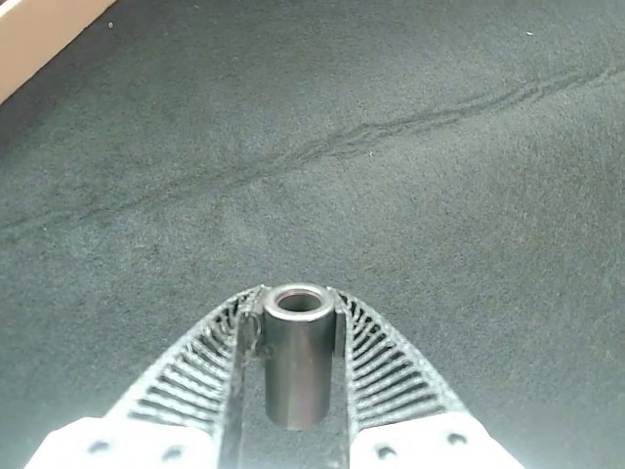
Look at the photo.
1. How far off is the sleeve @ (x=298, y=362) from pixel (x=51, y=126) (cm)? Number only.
21.8
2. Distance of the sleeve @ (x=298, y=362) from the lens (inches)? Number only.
4.7
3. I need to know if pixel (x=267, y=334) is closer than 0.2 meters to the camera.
yes
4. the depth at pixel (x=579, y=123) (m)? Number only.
0.307
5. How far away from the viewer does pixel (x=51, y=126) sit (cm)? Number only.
25.4
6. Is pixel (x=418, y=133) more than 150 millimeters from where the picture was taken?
yes
